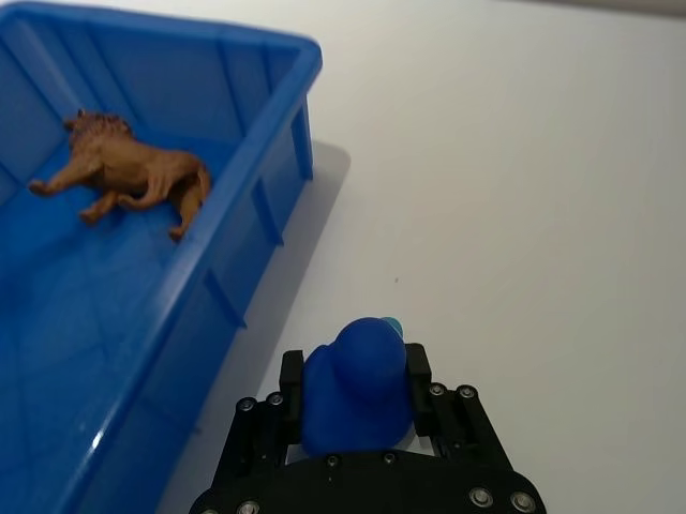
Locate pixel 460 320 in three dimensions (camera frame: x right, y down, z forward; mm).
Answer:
(55, 29, 195)

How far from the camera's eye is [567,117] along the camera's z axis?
0.267 m

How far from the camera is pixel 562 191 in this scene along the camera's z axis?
0.771 feet

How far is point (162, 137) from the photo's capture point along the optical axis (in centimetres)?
26.3

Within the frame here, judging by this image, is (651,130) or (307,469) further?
(651,130)

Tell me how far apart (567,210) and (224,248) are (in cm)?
18.2

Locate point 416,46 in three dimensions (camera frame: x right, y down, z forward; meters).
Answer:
(0.056, -0.158, 0.314)

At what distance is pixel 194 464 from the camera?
165 millimetres

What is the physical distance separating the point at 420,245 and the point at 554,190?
0.087 metres

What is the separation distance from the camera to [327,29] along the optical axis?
0.330 metres

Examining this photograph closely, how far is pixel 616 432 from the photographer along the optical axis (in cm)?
16.7

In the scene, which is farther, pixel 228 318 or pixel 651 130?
pixel 651 130

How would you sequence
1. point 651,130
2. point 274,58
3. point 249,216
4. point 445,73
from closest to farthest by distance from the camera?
point 249,216 < point 274,58 < point 651,130 < point 445,73

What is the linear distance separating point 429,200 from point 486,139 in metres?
0.063

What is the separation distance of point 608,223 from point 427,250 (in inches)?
3.88

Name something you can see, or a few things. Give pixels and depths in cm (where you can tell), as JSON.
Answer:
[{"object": "blue box", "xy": [270, 161]}, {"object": "rounded blue toy", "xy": [356, 389], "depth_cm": 14.8}, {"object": "brown doll", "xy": [134, 172], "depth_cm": 21.7}]

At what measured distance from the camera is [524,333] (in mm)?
191

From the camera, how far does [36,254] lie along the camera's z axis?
218 mm
